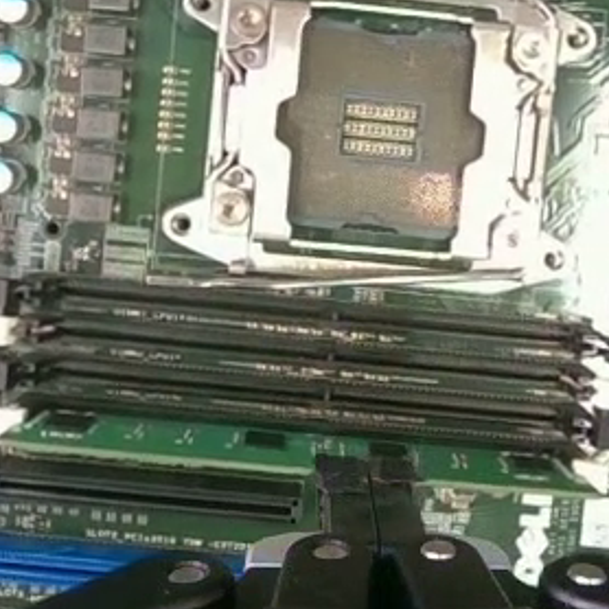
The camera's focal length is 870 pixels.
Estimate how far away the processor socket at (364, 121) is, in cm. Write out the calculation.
Physical size ≈ 8.3 cm
Edge pixels: (212, 110), (549, 135)
Apparent size = √((549 − 212)² + (135 − 110)²) = 338 px
Depth = focal length × physical size ÷ apparent size = 870 × 8.3 ÷ 338 = 21.4 cm
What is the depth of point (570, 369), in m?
0.22
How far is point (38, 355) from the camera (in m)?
0.21
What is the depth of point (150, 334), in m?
0.21
